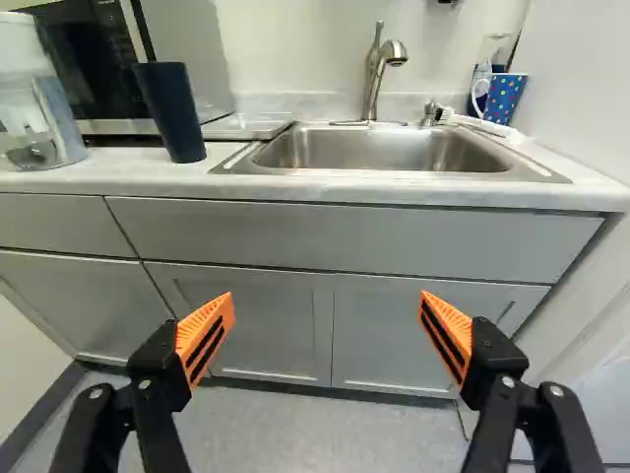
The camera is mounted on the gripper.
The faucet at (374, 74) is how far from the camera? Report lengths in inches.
approx. 24.2 inches
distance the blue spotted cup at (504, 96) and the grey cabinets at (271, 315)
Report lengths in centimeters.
approx. 82.5 centimeters
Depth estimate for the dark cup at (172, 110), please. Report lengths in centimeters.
approx. 39.4 centimeters
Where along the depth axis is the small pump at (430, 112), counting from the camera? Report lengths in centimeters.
approx. 69.6 centimeters
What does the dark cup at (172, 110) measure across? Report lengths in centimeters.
approx. 7.5 centimeters
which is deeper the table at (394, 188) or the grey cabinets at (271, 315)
the grey cabinets
